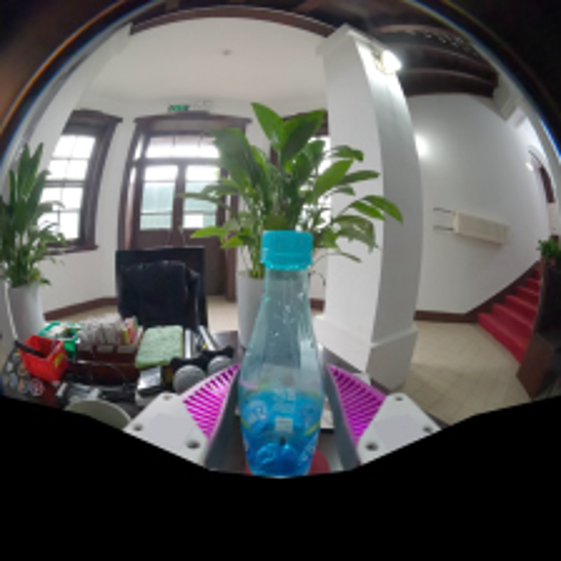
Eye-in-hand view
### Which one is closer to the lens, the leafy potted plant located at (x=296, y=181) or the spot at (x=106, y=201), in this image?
Should be the leafy potted plant located at (x=296, y=181).

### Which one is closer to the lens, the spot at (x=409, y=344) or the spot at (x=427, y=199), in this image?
Should be the spot at (x=409, y=344).

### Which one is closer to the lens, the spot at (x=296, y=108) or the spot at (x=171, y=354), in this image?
Should be the spot at (x=171, y=354).

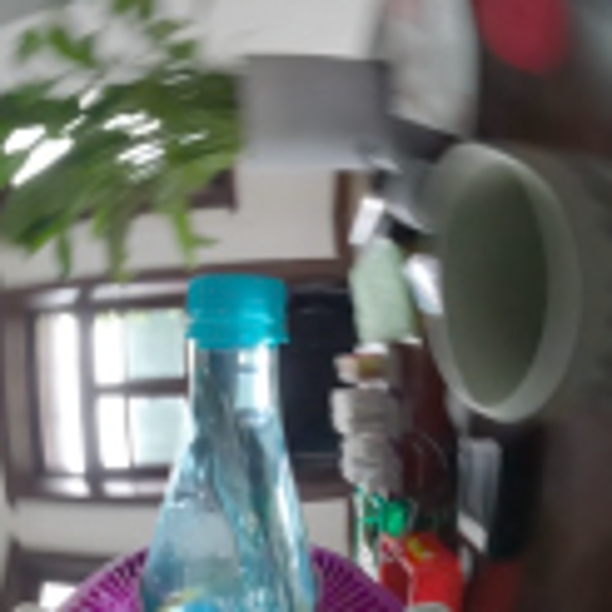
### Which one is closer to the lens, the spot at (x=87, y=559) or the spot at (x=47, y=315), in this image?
Should be the spot at (x=87, y=559).

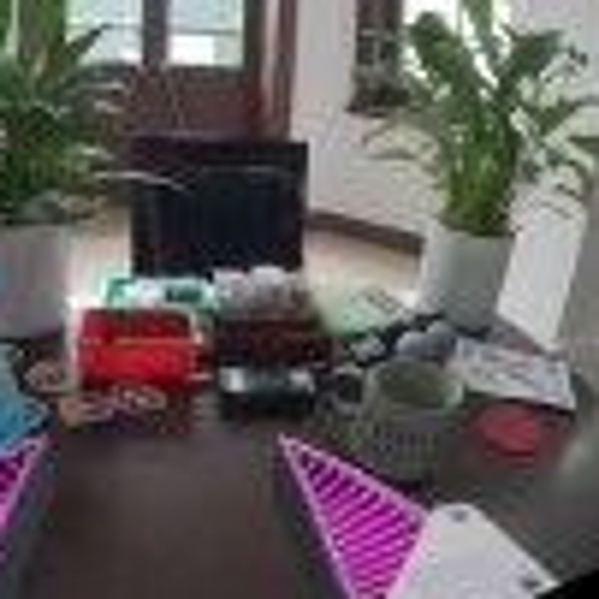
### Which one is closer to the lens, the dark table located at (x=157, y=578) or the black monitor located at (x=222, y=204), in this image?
Should be the dark table.

